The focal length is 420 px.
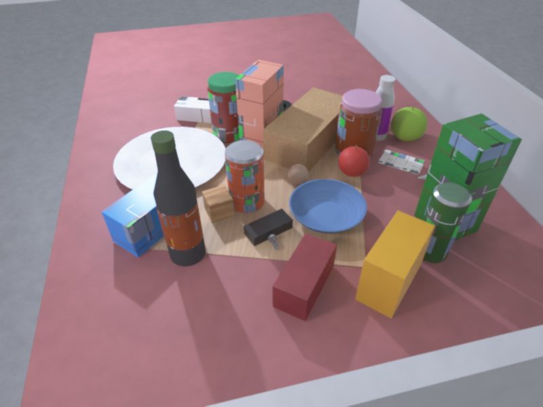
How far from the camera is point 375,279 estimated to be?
1.880 feet

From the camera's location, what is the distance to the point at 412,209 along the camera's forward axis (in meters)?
0.772

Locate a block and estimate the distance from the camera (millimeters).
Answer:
(304, 277), 592 millimeters

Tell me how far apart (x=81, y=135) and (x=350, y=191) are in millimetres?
629

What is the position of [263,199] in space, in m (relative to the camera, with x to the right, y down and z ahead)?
(-0.014, -0.007, 0.767)

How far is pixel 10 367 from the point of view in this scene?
1465mm

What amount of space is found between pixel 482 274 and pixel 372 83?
0.653 metres

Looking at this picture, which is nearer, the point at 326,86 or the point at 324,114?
the point at 324,114

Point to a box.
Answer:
[135, 219]

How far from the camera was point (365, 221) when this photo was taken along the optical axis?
0.749 metres

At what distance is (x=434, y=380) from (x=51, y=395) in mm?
483

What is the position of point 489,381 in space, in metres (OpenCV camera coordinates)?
(0.149, 0.121, 0.283)

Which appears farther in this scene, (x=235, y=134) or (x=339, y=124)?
(x=235, y=134)

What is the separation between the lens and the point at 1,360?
148.4 centimetres

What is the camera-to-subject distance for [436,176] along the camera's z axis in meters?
0.674

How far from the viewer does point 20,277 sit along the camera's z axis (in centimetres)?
175.4

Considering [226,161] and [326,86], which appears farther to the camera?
[326,86]

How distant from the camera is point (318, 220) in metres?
0.745

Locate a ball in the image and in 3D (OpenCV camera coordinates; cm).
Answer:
(298, 174), at (5.1, -5.5, 79.6)

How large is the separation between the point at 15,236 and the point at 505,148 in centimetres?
203.3
